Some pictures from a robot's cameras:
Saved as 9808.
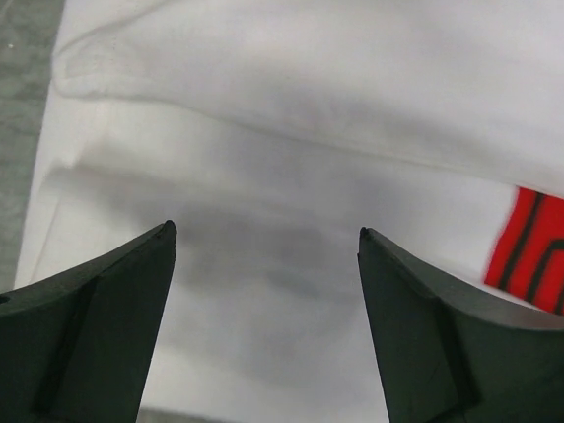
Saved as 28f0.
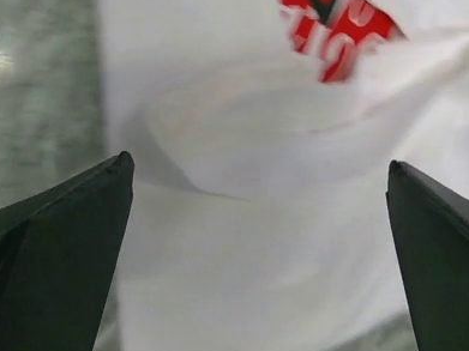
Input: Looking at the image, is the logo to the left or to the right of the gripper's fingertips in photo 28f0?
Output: right
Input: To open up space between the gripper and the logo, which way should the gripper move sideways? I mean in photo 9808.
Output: left
